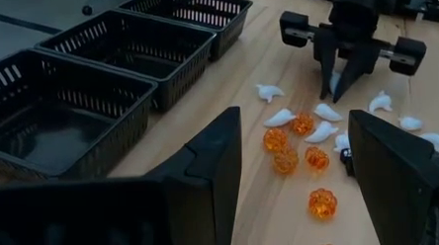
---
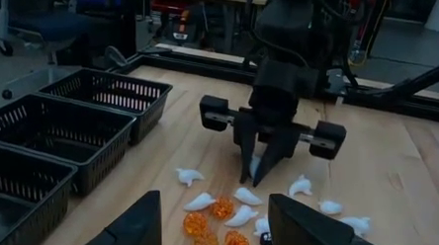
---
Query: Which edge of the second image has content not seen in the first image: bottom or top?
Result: top
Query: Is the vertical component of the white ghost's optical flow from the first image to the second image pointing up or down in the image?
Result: down
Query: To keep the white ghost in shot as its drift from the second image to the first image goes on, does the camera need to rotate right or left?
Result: right
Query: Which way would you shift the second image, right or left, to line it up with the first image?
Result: right
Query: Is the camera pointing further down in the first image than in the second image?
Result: yes
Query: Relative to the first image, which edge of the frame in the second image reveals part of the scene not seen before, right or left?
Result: right
